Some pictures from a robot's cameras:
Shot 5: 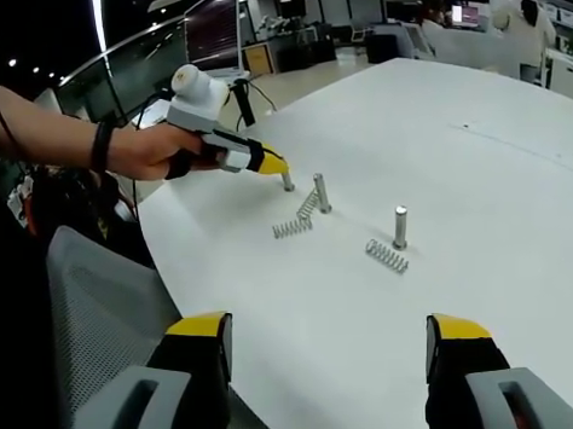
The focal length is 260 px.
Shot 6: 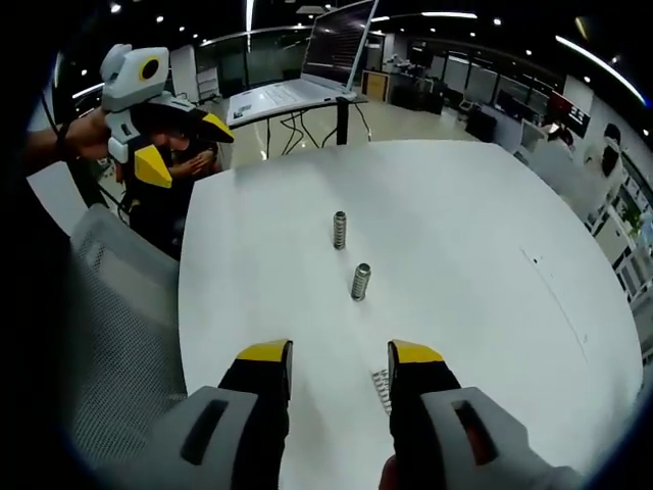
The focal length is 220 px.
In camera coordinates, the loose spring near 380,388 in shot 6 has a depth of 18.1 centimetres.
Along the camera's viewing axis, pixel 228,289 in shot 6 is 25.1 centimetres out.
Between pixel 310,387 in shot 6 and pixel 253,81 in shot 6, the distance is 649.2 centimetres.
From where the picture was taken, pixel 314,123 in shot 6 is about 285.1 centimetres away.
